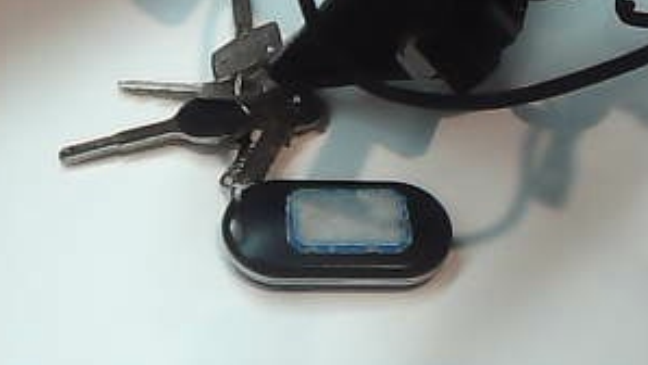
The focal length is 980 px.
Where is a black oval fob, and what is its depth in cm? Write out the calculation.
Pixel: (292, 231)
Opposite edges: (222, 234), (451, 234)
Size in the image = 451 − 222 = 229 px
Physical size ≈ 6.9 cm
Depth = focal length × physical size ÷ size in the image = 980 × 6.9 ÷ 229 = 29.5 cm
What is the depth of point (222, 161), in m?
0.326
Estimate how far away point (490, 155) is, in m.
0.336
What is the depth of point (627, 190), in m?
0.331
